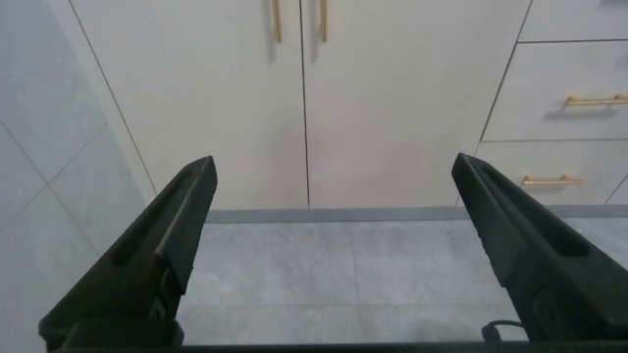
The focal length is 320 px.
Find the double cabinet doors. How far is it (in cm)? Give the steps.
Location: (294, 88)
Endpoints: (119, 104), (491, 104)
Size in pixels = 491 - 119 = 372 px
Actual size: about 82.1 cm
Depth = focal length * actual size / size in pixels = 320 * 82.1 / 372 = 70.6 cm
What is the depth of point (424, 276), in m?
0.904
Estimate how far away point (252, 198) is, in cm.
89.1
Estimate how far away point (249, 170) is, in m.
0.822
